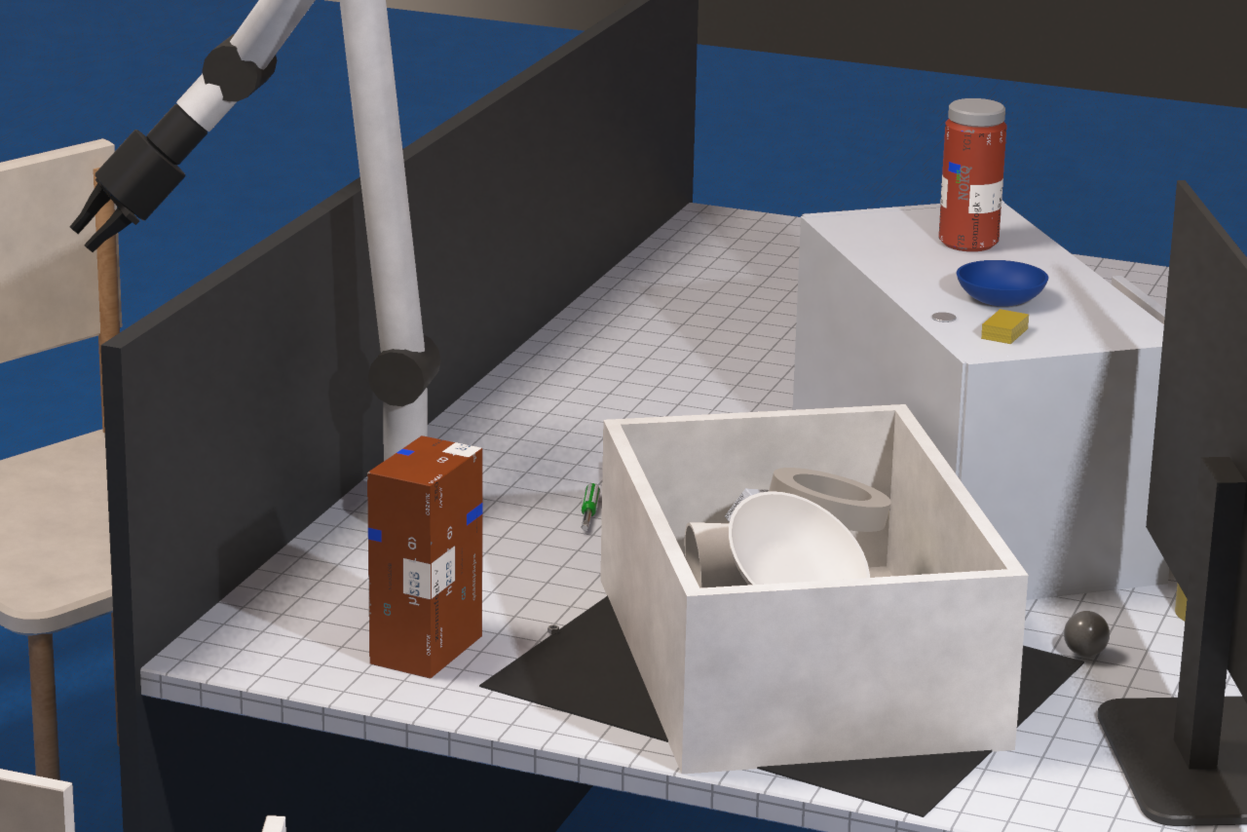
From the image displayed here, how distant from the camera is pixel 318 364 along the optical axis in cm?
313.4

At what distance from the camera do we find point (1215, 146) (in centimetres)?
694.1

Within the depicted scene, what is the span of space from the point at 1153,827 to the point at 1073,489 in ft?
1.542

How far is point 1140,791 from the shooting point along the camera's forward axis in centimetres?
266.5

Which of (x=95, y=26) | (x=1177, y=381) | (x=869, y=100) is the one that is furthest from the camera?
(x=95, y=26)

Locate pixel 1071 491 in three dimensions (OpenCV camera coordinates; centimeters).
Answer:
(43.2, 7.3, 300.9)

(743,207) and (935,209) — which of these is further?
(743,207)

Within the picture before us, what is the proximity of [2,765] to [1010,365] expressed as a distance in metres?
1.802

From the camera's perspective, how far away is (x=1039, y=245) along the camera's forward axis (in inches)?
128.09

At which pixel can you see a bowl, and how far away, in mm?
(1001, 282), 3120 mm

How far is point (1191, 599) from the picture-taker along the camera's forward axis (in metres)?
2.688

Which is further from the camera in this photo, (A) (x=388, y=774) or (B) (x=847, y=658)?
(A) (x=388, y=774)

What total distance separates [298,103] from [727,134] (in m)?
0.988

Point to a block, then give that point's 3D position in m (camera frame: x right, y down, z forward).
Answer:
(1004,326), at (0.364, -0.085, 2.979)

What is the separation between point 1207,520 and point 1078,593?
0.432 m

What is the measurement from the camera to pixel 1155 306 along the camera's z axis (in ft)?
11.030

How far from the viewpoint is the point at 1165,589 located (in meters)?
3.068

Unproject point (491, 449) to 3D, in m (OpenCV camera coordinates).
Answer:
(-0.142, 0.036, 3.367)

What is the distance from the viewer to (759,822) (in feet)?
13.382
